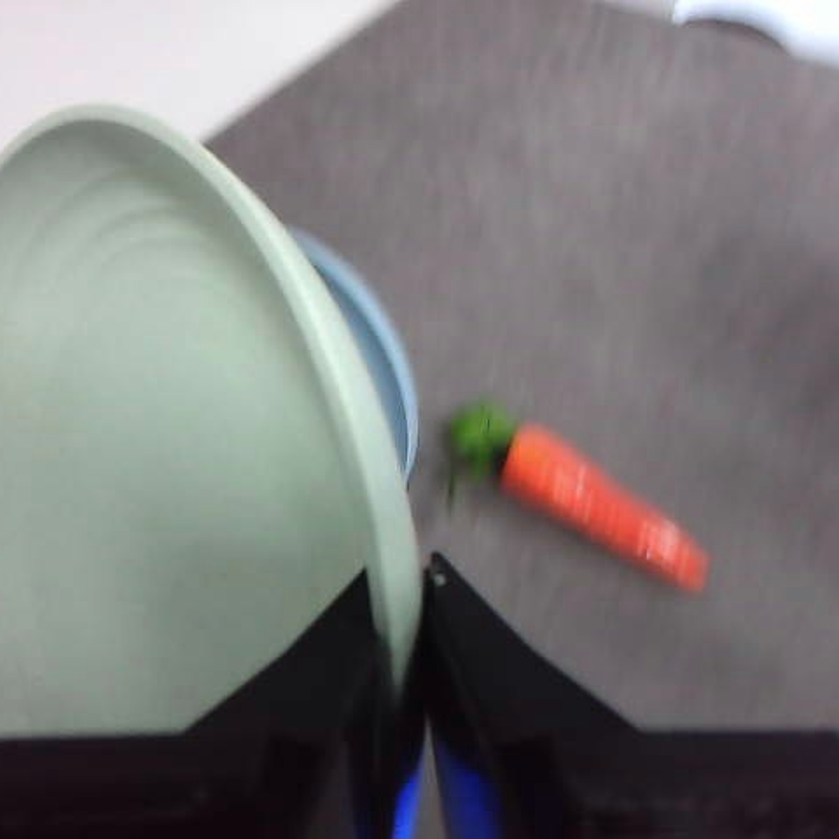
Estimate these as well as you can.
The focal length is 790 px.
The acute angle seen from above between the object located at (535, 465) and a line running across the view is 34 degrees.
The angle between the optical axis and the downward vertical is 35 degrees.
